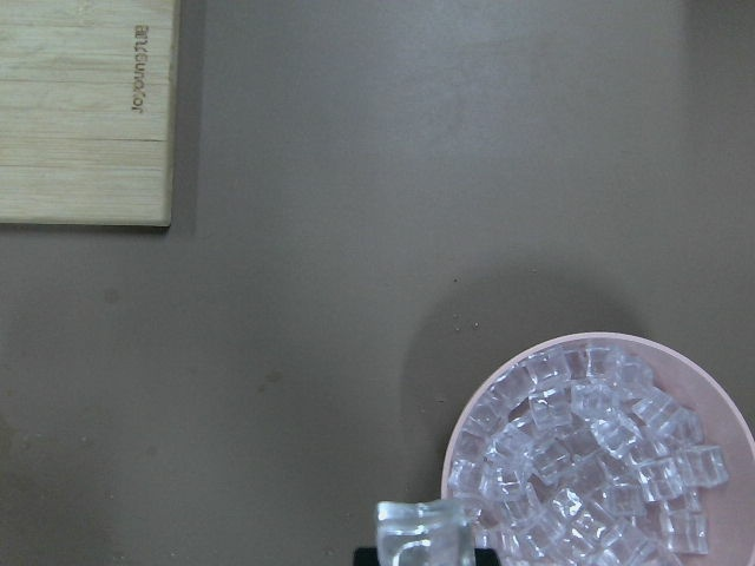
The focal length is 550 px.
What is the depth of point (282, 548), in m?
0.417
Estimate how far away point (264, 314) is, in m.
0.429
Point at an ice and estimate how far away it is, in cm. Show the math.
Pixel: (701, 465)
Opposite edges: (696, 446), (707, 487)
Span in pixels = sqrt((707 - 696)^2 + (487 - 446)^2) = 42 px
Physical span ≈ 2.7 cm
Depth = focal length * physical span / span in pixels = 550 * 2.7 / 42 = 35.4 cm
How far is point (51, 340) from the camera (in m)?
0.426
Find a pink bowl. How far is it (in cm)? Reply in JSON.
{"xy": [729, 504], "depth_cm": 34.7}
